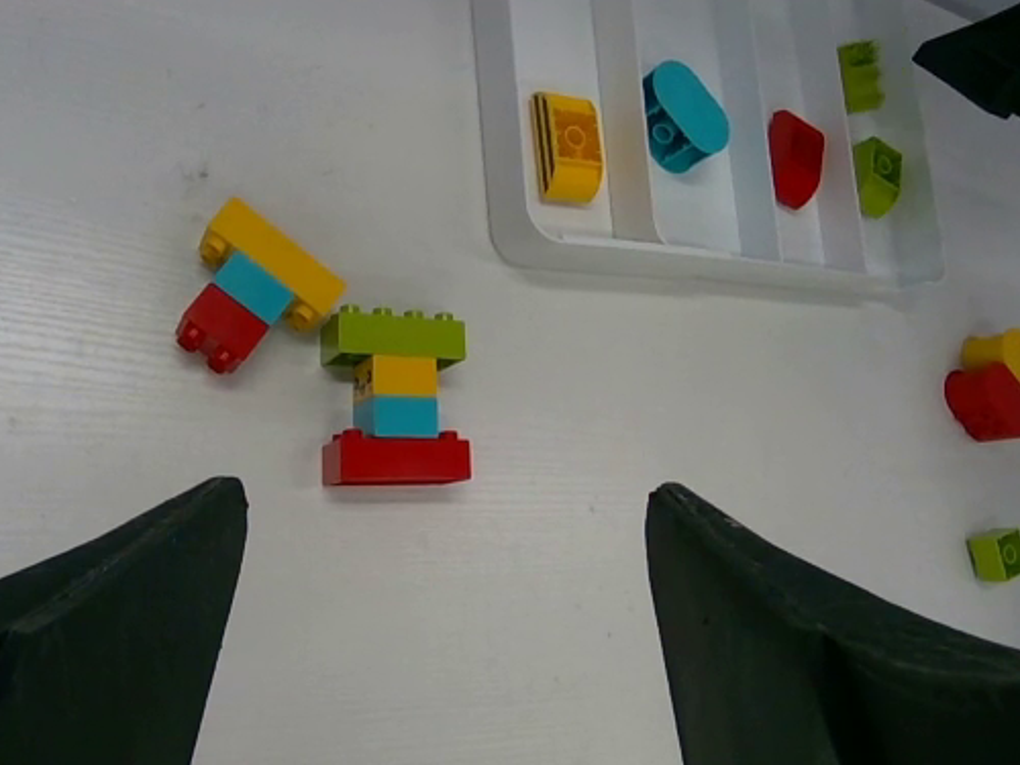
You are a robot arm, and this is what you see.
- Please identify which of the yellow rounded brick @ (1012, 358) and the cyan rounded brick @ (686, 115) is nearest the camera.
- The cyan rounded brick
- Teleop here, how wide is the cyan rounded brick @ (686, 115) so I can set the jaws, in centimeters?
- About 4.4 cm
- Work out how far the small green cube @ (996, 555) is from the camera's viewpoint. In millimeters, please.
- About 552 mm
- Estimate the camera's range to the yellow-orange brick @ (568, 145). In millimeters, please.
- About 438 mm
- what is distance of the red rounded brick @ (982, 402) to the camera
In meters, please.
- About 0.571 m
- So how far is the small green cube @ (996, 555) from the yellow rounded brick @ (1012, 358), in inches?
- About 5.8 in
